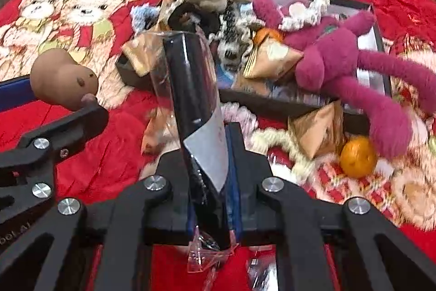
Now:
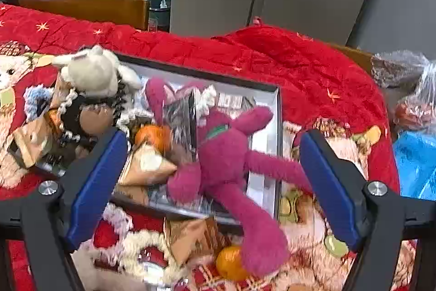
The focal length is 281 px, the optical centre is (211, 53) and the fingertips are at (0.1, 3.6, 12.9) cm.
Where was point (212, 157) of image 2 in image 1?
[332, 48]
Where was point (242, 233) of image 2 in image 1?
[364, 123]
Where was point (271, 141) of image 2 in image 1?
[372, 47]
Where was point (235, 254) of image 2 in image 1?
[361, 143]
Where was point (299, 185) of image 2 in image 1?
[407, 80]
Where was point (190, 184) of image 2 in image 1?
[319, 66]
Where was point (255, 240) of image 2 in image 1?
[386, 115]
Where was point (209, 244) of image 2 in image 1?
[334, 138]
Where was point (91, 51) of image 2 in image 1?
out of view
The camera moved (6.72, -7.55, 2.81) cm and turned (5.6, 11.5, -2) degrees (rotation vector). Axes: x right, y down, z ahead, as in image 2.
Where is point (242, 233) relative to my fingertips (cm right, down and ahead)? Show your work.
Match in image 1: (364, 123)
Lens distortion: too large to triangulate
Depth ≈ 24.4 cm
Right of the camera ≈ 3.1 cm
Down from the camera ≈ 18.4 cm
Offset = (right, down, depth) − fingertips = (3.1, 18.4, 24.4) − (0.1, 3.6, 12.9) = (3.0, 14.8, 11.5) cm
Between the fingers? no
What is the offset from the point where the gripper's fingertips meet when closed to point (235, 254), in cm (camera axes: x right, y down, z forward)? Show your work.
Match in image 1: (361, 143)
Lens distortion: too large to triangulate
Depth ≈ 21.3 cm
Right of the camera ≈ 2.2 cm
Down from the camera ≈ 18.7 cm
Offset = (right, down, depth) − fingertips = (2.2, 18.7, 21.3) − (0.1, 3.6, 12.9) = (2.1, 15.1, 8.4) cm
Between the fingers? no
